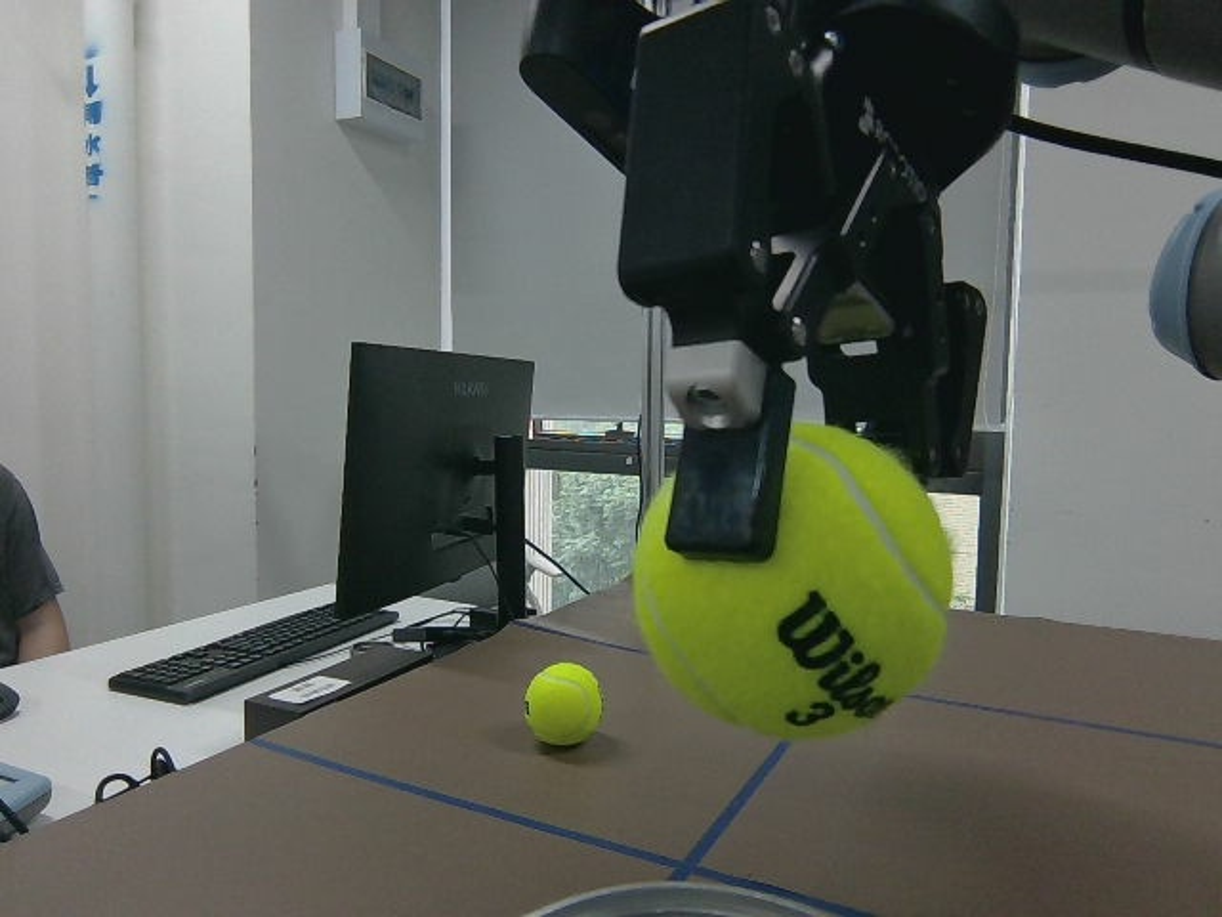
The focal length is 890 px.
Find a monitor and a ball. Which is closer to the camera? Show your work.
Monitor: at (440, 419), depth: about 114.8 cm
Ball: at (833, 658), depth: about 22.5 cm
Depths: 22.5 < 114.8
Answer: ball
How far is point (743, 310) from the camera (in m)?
0.180
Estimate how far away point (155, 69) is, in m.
2.215
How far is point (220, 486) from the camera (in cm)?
225.6
